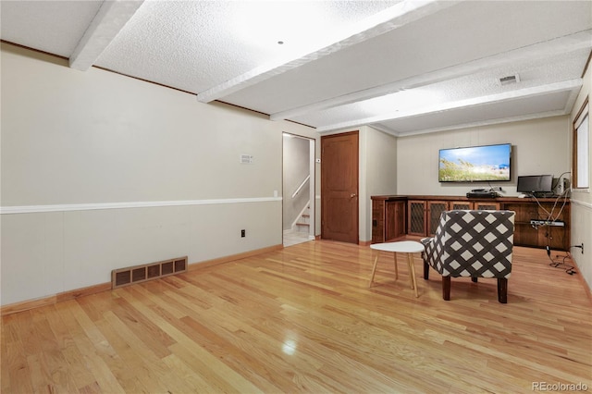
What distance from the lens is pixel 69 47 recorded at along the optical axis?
2.47 m

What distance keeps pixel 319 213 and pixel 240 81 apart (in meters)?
3.46

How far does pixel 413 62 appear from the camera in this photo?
2764mm

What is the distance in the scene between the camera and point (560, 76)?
3.15m

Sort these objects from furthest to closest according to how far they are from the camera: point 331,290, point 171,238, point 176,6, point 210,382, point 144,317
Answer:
1. point 171,238
2. point 331,290
3. point 144,317
4. point 176,6
5. point 210,382

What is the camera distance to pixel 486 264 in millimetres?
2465

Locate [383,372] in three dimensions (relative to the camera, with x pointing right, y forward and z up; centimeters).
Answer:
(52, 159, -105)

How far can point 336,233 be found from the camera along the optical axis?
18.6ft

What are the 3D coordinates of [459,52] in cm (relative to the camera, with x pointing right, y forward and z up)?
(157, 256, 139)

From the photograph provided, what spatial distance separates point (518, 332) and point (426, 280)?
117cm

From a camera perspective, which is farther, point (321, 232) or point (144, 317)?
point (321, 232)

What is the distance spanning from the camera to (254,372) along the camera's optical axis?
5.23 feet

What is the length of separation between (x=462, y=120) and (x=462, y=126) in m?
0.33

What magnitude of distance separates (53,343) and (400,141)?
6.71m

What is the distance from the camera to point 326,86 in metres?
3.42

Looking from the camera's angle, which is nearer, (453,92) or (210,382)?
(210,382)

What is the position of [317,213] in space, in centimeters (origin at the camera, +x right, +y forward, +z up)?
(47, 580, -35)

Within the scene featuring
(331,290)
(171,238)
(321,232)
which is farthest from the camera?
(321,232)

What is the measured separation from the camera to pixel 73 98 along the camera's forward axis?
271 cm

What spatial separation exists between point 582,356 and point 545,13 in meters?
2.44

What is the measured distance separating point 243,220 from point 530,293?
3.68 metres

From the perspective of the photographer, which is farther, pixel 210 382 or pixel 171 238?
pixel 171 238

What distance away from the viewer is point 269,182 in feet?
15.6
